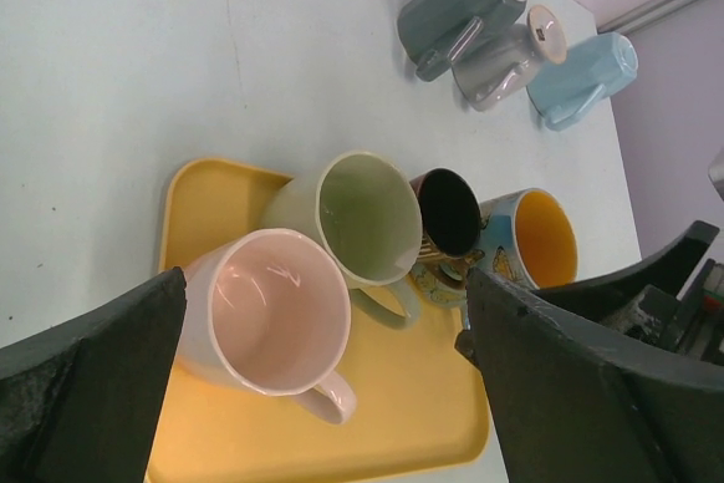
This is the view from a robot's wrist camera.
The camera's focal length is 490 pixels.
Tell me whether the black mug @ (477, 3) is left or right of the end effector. Right.
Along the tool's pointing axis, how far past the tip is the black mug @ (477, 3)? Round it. Roughly 35 cm.
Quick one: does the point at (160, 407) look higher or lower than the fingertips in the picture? Lower.
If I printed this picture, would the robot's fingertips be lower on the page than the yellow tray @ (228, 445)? No.
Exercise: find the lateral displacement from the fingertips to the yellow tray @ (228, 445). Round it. Left: 6 cm.
